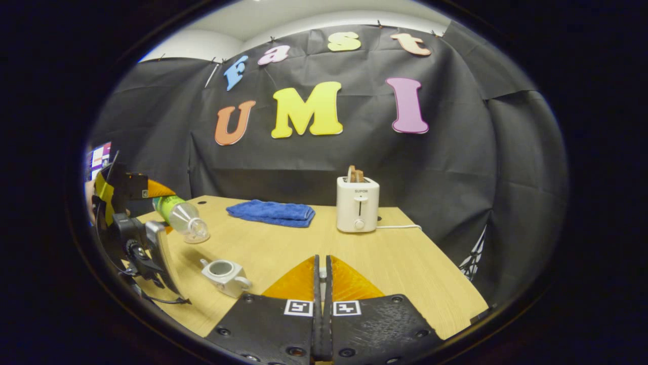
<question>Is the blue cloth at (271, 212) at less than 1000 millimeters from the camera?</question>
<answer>Yes.</answer>
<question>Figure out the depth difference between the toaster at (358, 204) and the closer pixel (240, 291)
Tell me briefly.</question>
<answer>The toaster at (358, 204) is farther from the camera than pixel (240, 291) by 270 millimeters.</answer>
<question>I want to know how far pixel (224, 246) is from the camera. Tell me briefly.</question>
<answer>In camera coordinates, pixel (224, 246) has a depth of 346 millimeters.</answer>
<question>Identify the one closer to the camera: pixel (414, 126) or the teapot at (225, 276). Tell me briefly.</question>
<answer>Of pixel (414, 126) and the teapot at (225, 276), the shallower in depth is the teapot at (225, 276).</answer>
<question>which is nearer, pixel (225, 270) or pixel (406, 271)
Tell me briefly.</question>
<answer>Of pixel (225, 270) and pixel (406, 271), the shallower in depth is pixel (225, 270).</answer>
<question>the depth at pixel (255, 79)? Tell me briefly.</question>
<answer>The camera sees pixel (255, 79) at a depth of 728 millimeters.</answer>
